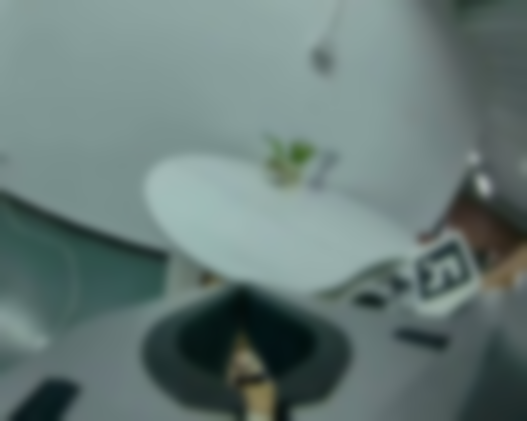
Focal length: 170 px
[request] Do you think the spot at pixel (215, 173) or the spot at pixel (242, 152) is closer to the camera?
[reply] the spot at pixel (215, 173)
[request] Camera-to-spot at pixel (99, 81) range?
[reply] 16.2 inches
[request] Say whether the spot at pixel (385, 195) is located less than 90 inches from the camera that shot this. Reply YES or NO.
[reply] YES
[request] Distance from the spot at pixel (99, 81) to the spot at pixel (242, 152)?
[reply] 28.3 inches
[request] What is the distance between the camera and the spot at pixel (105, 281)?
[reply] 26.5 inches
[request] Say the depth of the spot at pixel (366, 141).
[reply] 31.9 inches
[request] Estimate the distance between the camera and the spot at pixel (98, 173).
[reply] 23.9 inches
